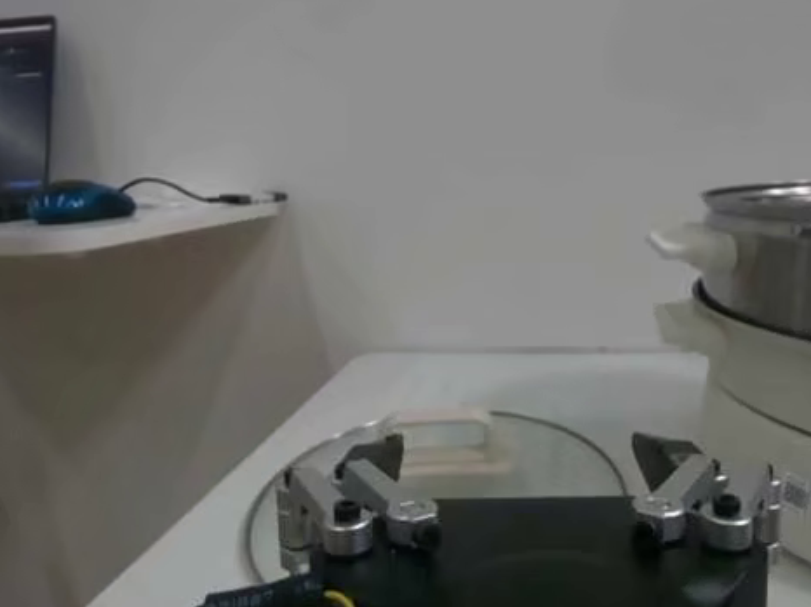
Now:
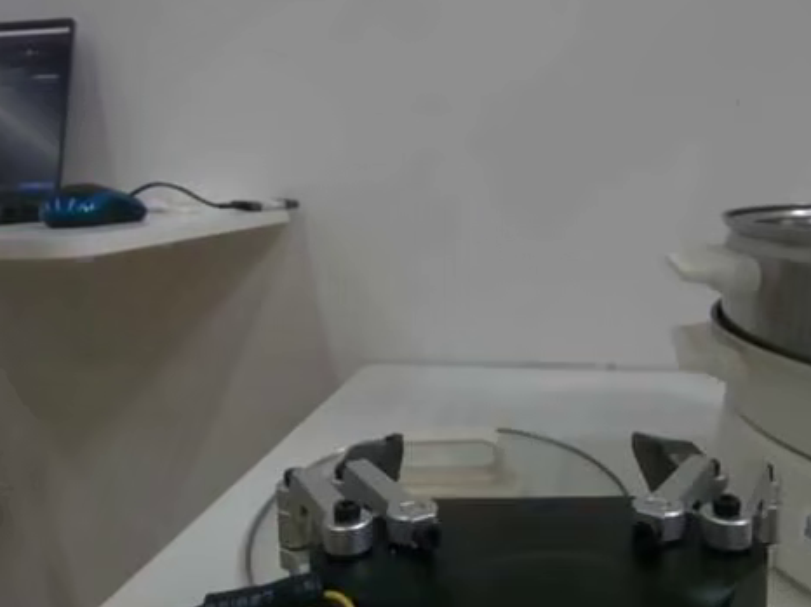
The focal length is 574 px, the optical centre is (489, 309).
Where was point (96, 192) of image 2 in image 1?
[85, 188]
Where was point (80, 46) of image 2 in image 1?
[63, 44]
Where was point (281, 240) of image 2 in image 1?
[270, 232]
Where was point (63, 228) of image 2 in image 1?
[53, 224]
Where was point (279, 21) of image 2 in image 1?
[262, 14]
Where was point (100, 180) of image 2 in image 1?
[88, 176]
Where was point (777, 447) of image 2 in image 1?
[756, 417]
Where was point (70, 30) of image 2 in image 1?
[51, 28]
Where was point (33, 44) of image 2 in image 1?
[14, 42]
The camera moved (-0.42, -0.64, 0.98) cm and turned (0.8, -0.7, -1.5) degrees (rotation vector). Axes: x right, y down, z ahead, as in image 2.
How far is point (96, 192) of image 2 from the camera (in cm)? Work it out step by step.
Same point in image 1: (85, 188)
Lens distortion: small
With the camera's turn undone = (85, 188) rotated by (-0.8, 0.7, 1.5) degrees = (100, 187)
Shift in y = 187 - 192 = -5 px, too small to triangulate
Depth: about 51.4 cm
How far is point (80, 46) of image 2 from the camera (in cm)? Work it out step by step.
Same point in image 1: (63, 44)
Lens distortion: small
With the camera's turn undone = (63, 44) rotated by (-0.8, 0.7, 1.5) degrees = (83, 45)
Shift in x = 83 - 80 = 3 px, too small to triangulate
Depth: about 74.7 cm
